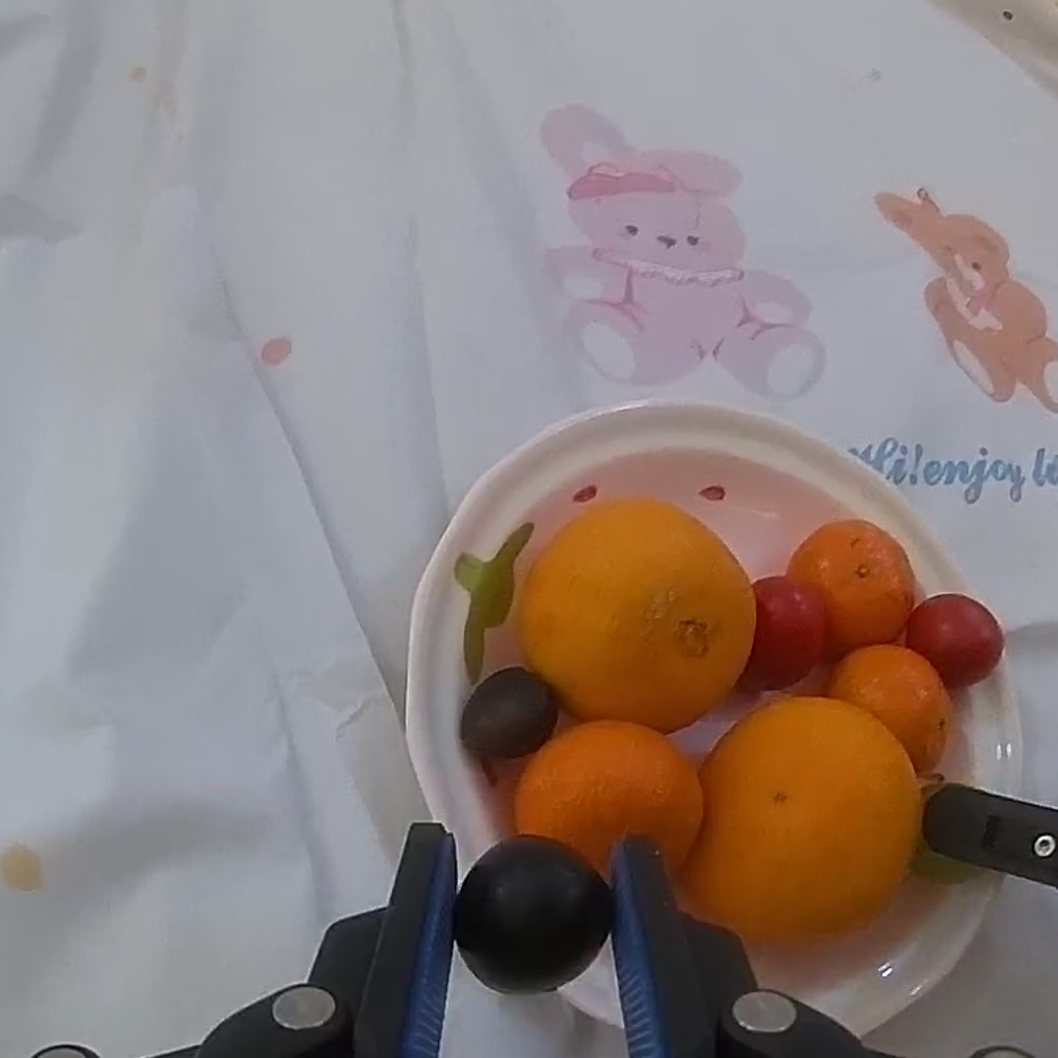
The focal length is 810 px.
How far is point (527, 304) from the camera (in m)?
0.27
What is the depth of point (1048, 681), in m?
0.26
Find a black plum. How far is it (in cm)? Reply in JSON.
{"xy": [532, 917], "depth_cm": 11.1}
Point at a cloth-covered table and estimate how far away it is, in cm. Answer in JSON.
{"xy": [129, 466], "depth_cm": 20.5}
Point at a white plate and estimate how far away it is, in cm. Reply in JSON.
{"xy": [879, 978], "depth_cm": 20.1}
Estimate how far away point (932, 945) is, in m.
0.21
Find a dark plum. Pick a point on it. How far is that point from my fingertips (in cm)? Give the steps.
Where the fingertips would meet: pixel (527, 863), depth ~ 13.1 cm
Dark plum: pixel (508, 713), depth ~ 19.9 cm
Forward = object depth - fingertip depth = 19.9 - 13.1 = 6.8 cm
Right of the fingertips ~ -0.5 cm
Down from the fingertips ~ -2.0 cm
Total distance = sqrt(forward**2 + right**2 + down**2) = sqrt(6.8**2 + (-0.5)**2 + (-2.0)**2) = 7.1 cm
